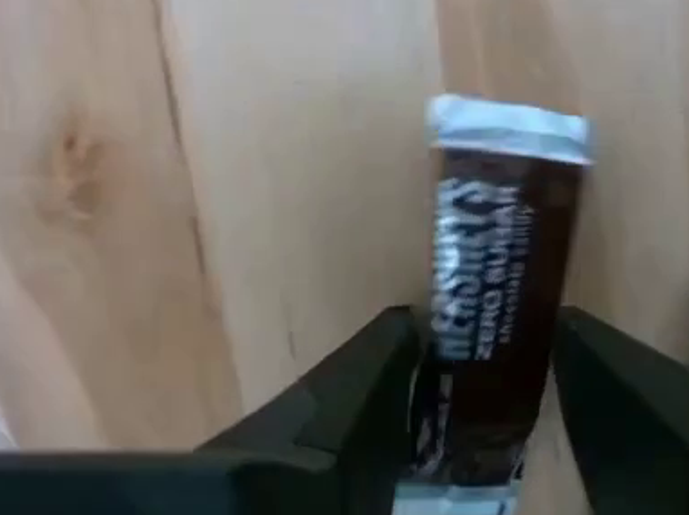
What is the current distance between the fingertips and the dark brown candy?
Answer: 2.1 centimeters
